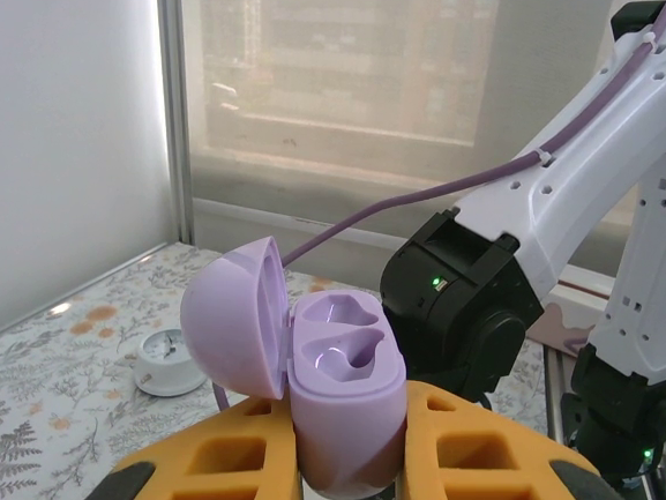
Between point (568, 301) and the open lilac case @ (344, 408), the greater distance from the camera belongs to point (568, 301).
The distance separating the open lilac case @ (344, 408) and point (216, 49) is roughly 0.925m.
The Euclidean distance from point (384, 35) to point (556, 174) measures 0.605m.
